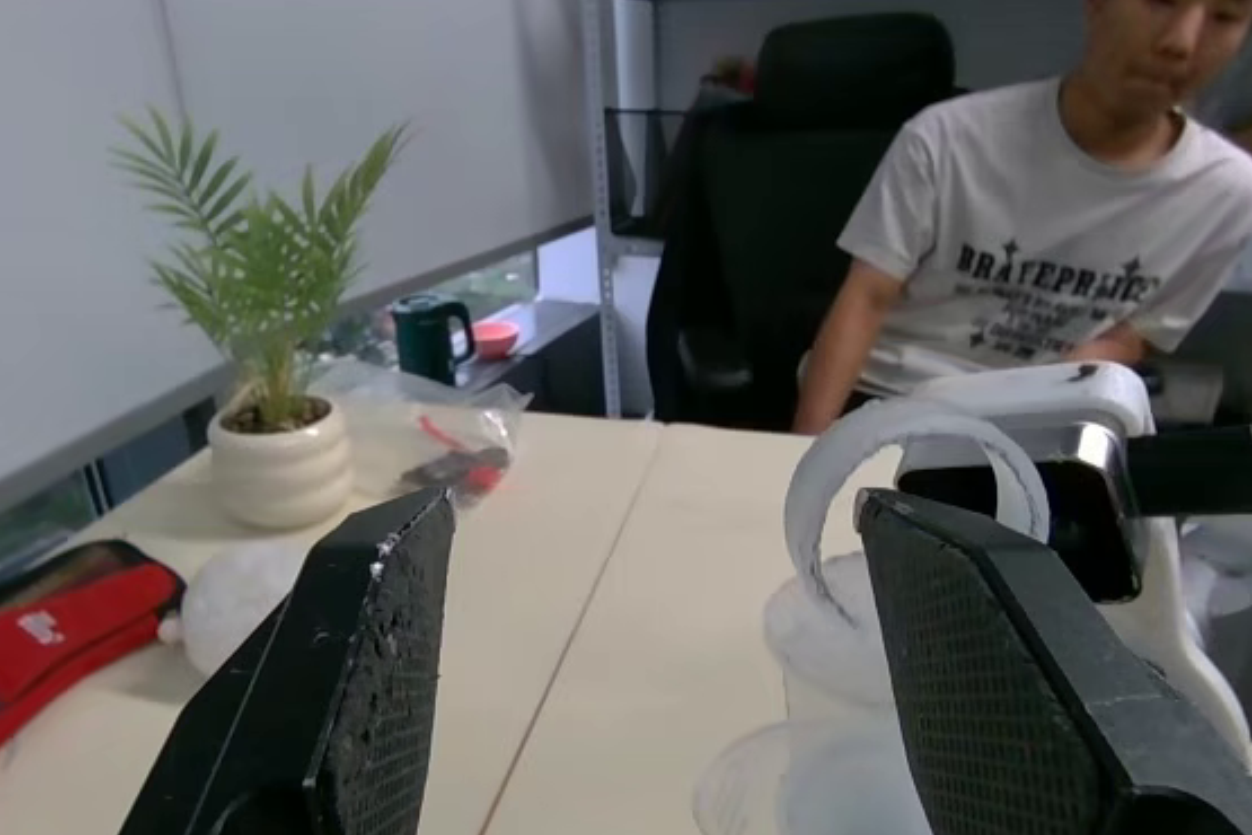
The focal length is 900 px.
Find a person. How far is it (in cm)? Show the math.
Pixel: (1047, 224)
Edge pixels: (970, 93), (1194, 326)
Span in the image = sqrt((1194 - 970)^2 + (326 - 93)^2) = 323 px
True span: about 41.7 cm
Depth = focal length * true span / span in the image = 900 * 41.7 / 323 = 116.2 cm
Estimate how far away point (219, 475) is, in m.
0.60
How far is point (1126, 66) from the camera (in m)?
0.93
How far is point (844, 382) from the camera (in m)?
1.22
